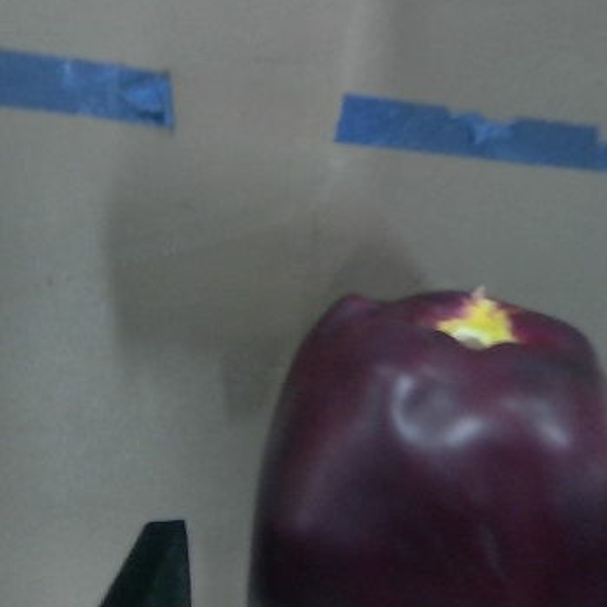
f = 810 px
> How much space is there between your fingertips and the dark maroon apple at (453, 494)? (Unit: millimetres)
9
